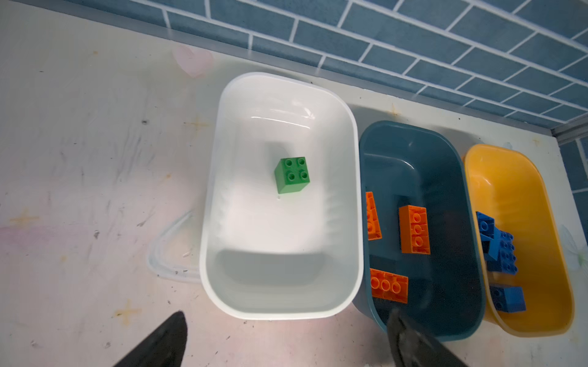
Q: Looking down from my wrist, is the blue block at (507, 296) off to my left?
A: nope
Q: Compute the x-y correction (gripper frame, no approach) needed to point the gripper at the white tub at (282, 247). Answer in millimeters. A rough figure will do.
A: left by 2mm; down by 83mm
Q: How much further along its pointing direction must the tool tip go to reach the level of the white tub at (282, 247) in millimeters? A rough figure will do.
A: roughly 150mm
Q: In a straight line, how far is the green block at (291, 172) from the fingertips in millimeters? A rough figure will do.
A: roughly 169mm
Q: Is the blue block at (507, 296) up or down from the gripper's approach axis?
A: down
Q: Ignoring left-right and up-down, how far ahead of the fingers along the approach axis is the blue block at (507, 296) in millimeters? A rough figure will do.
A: roughly 143mm
